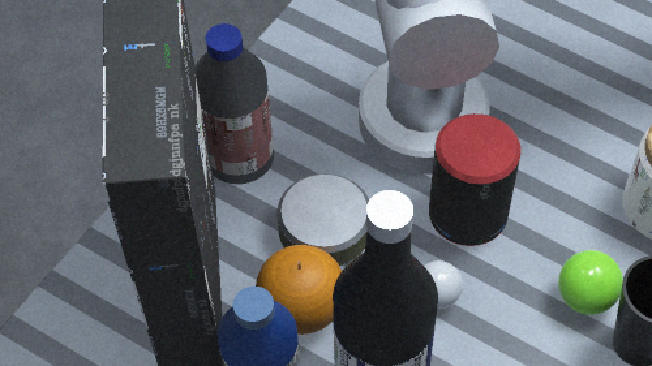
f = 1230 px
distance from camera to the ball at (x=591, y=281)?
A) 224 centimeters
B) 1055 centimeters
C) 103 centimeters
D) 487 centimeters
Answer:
C
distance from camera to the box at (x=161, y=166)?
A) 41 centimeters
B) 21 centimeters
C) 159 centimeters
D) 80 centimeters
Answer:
D
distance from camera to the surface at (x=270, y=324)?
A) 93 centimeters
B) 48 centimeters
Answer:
A
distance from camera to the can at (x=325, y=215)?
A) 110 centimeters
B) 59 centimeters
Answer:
A
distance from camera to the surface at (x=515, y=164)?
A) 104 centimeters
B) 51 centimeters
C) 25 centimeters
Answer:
A
